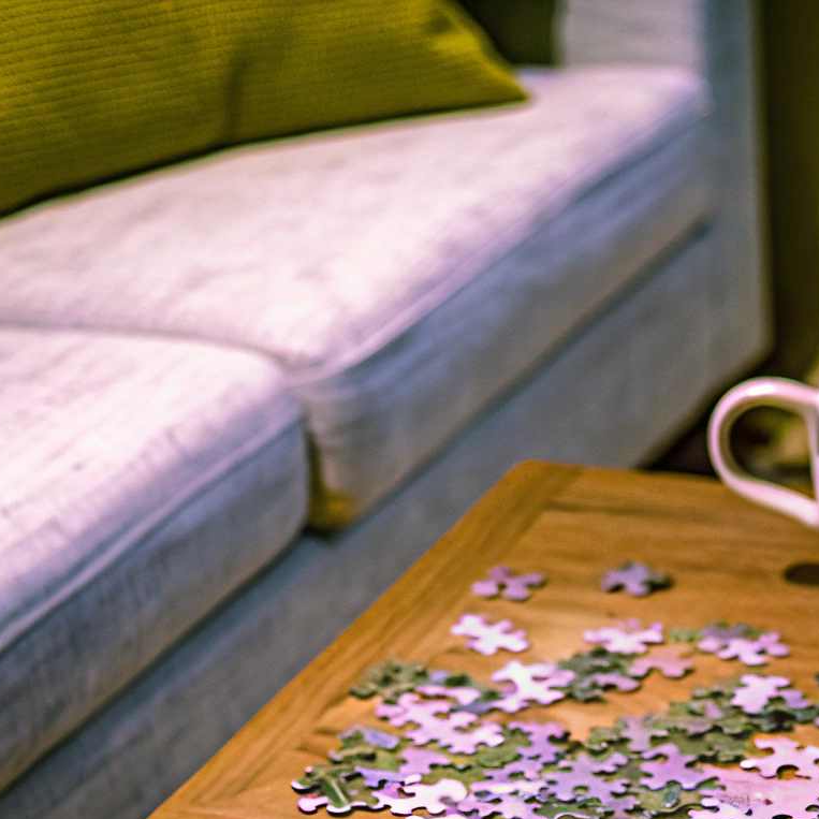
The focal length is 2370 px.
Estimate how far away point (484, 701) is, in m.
0.81
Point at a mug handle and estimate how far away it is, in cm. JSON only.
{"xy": [737, 473], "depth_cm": 87.4}
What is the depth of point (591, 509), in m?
0.94
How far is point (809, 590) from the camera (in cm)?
86.6
